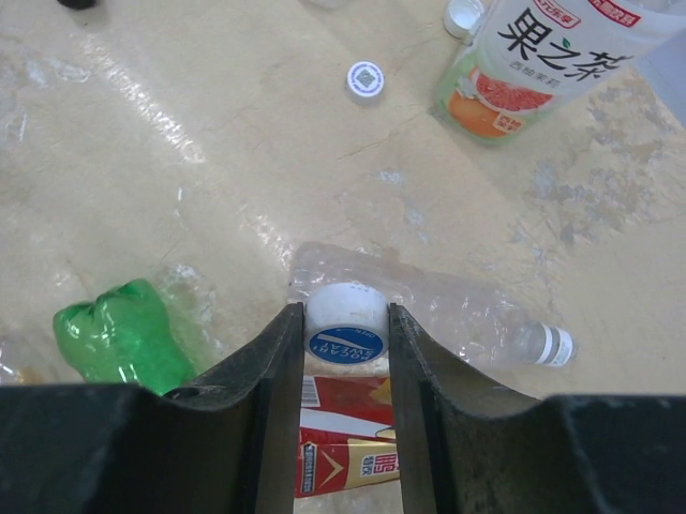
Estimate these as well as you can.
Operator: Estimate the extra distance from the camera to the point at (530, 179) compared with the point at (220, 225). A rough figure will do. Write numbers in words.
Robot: Two inches.
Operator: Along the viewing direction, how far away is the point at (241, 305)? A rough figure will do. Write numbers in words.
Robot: Twelve inches.
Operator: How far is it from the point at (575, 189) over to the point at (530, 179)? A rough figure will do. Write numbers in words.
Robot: Two inches.
